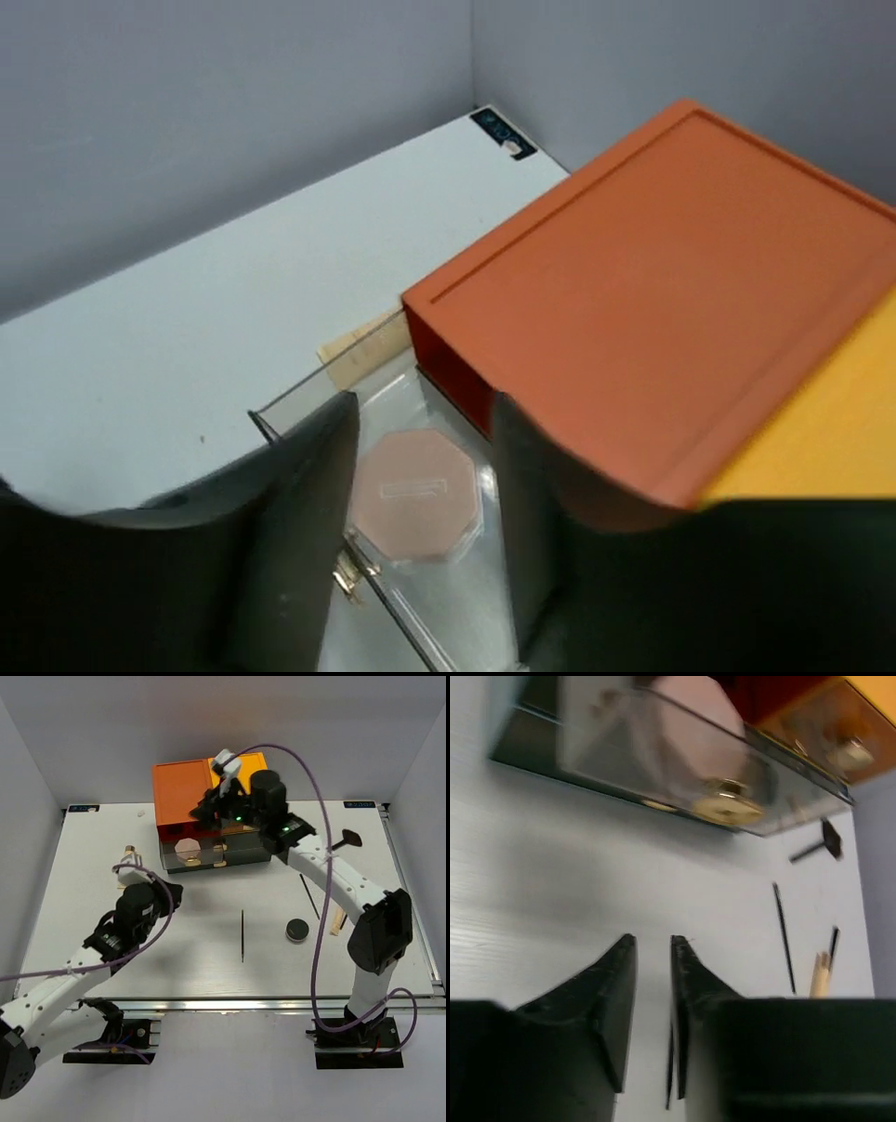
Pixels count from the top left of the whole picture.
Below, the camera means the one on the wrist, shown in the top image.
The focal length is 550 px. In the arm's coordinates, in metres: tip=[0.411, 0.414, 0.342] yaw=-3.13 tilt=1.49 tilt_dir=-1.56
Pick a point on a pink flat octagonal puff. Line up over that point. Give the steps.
Pink flat octagonal puff: pixel (416, 492)
Going straight down, the gripper lands at: (438, 535)
Gap right in the image ≈ -0.011 m
Gap up in the image ≈ 0.020 m
Image right, in the arm's axes = (cos(yaw), sin(yaw)) = (cos(-3.13), sin(-3.13)) = (-1.000, -0.012)
Image up, in the arm's axes = (-sin(yaw), cos(yaw)) = (0.012, -1.000)
Move = gap right × image right + gap up × image up = -0.011 × (-1.000, -0.012) + 0.020 × (0.012, -1.000) = (0.011, -0.020) m
Target = tip + move = (0.411, 0.414) + (0.011, -0.020) = (0.422, 0.394) m
Distance to move = √(0.011² + (-0.020)²) = 0.023 m
Lined up before the move (within 0.02 m)? 0.023 ≥ 0.02, so no
